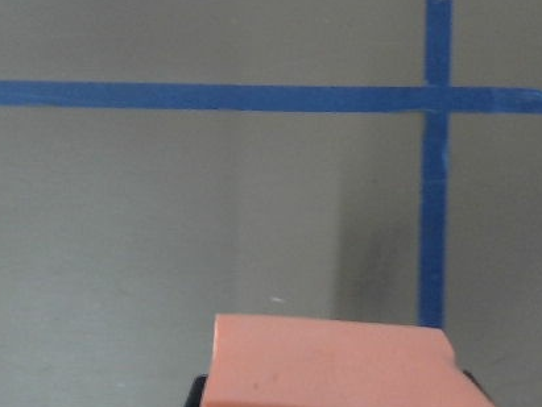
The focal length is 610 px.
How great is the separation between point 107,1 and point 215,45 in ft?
0.148

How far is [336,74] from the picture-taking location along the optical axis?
0.231m

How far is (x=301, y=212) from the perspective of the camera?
0.237 meters

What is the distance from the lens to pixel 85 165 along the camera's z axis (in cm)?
24.1

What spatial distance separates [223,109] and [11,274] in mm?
107

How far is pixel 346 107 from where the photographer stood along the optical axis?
0.232 meters

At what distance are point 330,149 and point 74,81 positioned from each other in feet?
0.337

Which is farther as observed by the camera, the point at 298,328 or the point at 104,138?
the point at 104,138

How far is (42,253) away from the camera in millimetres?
245

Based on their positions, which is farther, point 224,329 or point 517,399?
point 517,399

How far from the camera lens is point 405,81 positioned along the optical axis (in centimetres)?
23.0

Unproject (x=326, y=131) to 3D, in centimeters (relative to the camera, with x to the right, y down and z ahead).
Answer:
(2.1, -2.8, 23.3)

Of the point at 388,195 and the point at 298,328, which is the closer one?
the point at 298,328

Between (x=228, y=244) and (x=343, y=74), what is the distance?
3.11 inches

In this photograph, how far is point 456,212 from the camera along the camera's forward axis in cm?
23.3

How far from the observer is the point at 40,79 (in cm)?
23.9

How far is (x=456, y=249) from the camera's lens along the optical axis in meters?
0.234

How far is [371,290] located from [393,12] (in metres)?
0.107

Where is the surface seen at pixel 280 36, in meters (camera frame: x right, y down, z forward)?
(0.004, -0.064, 0.232)

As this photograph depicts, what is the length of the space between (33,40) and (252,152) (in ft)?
0.314

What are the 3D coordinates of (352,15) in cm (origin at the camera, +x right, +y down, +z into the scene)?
(3.1, -7.1, 22.9)
